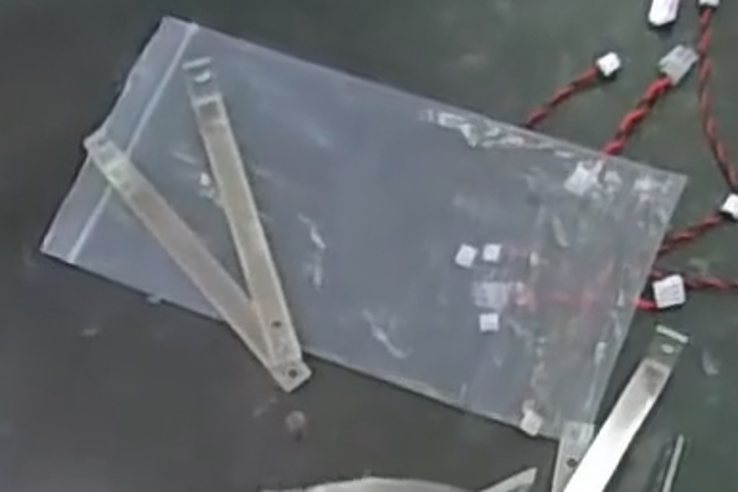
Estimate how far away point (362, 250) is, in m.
0.637
